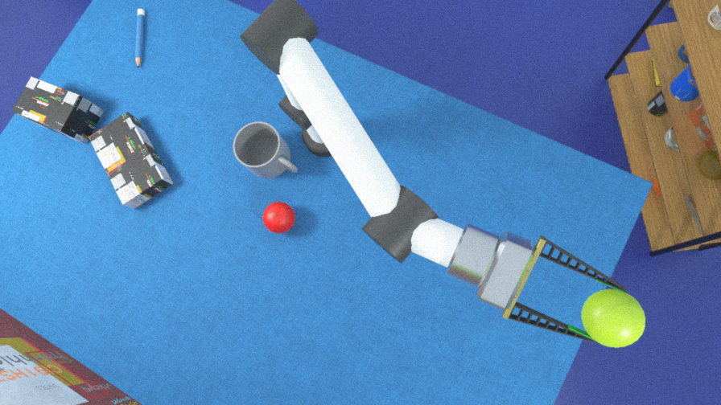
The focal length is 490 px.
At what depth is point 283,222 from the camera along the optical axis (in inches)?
35.51

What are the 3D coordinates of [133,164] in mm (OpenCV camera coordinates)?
(-449, -76, 976)

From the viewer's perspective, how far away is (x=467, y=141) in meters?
0.94

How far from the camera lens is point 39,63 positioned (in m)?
2.21

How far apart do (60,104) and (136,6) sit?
0.29 m

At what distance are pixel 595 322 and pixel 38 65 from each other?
2.51 meters

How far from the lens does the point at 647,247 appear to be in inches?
67.45

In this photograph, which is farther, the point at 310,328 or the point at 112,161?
the point at 112,161

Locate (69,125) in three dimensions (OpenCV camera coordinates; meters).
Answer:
(-0.584, -0.154, 0.989)

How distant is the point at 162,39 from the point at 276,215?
0.51 meters

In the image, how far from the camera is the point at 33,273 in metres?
0.99

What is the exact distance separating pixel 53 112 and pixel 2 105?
156.5 centimetres

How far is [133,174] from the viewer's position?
38.21 inches

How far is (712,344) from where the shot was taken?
161.9 cm

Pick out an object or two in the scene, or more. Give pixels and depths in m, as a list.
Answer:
- box (130, 161): 0.978 m
- marker (139, 36): 1.077 m
- mug (261, 149): 0.989 m

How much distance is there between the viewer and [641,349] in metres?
1.64

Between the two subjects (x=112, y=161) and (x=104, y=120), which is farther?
(x=104, y=120)

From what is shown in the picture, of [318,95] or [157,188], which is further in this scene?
[157,188]
